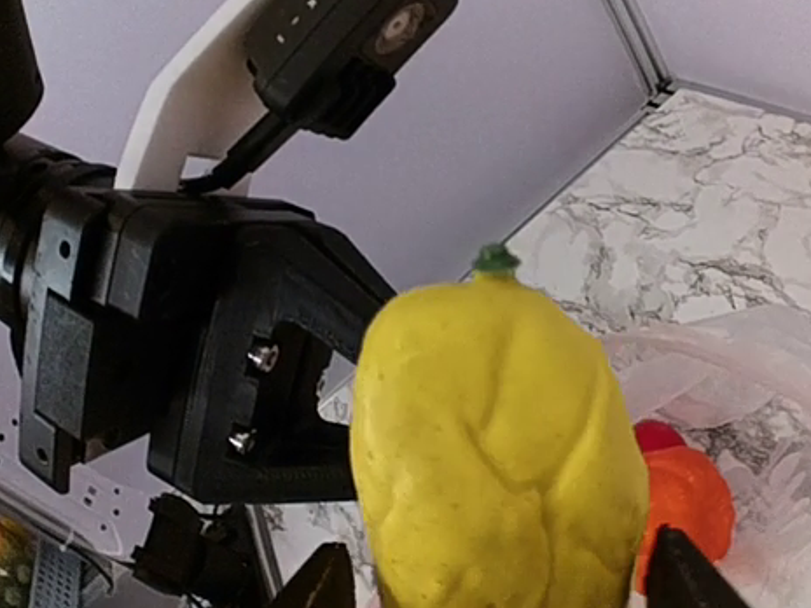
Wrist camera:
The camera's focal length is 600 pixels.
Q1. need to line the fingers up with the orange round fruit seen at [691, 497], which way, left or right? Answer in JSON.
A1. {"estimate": "right"}

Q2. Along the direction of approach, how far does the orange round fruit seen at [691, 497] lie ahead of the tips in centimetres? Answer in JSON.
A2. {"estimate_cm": 13.3}

